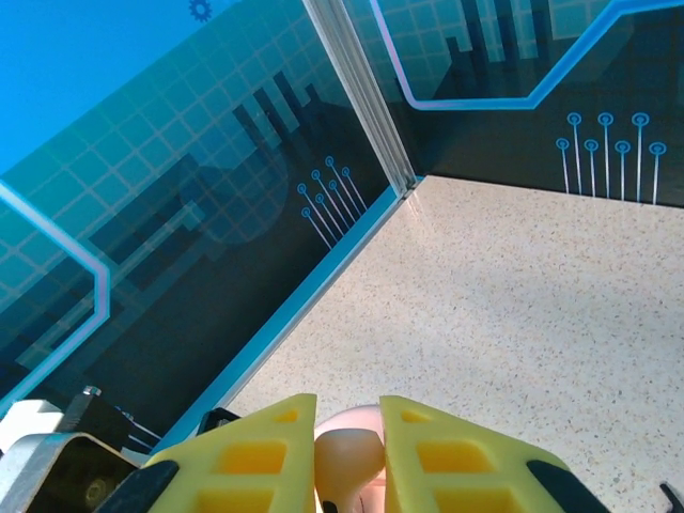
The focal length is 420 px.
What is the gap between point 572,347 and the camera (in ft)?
1.523

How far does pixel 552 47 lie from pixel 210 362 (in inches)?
25.97

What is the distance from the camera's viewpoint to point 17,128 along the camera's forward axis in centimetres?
45.9

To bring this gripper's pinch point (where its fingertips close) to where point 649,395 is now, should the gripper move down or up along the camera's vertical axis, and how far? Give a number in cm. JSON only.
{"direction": "down", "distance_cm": 9.6}

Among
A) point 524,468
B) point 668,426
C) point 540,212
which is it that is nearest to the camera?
point 524,468

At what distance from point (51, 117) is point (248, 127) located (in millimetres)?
250

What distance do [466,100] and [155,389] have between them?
64.7 cm

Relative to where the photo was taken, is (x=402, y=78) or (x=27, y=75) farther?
(x=402, y=78)

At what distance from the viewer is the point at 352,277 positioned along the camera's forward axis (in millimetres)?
707

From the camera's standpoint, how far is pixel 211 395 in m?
0.685

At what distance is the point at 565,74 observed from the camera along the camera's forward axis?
50.0cm

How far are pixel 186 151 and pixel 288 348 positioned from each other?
1.080 ft

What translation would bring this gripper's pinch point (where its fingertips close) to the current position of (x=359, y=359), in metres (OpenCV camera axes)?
(0.021, 0.103, 0.491)

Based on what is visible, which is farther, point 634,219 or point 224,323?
point 224,323

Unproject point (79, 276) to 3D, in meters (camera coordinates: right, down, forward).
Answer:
(-0.340, 0.020, 0.535)

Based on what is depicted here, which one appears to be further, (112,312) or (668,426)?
(112,312)

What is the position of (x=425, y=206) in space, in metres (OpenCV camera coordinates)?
(0.147, -0.096, 0.747)

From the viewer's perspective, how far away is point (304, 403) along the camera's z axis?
8.4cm

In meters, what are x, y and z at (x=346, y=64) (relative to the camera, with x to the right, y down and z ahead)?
(0.005, -0.328, 0.697)

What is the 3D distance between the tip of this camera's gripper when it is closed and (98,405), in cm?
10.1

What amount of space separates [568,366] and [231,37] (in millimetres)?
601

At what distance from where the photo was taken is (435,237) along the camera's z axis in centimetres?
68.1

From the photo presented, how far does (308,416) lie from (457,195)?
699 mm

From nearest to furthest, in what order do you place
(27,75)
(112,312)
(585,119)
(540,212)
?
(27,75), (585,119), (112,312), (540,212)

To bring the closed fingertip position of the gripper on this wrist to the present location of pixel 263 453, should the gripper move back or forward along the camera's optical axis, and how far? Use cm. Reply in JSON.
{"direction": "back", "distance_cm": 2.2}

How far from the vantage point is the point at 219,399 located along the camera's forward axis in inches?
26.39

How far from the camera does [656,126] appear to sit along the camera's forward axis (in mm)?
475
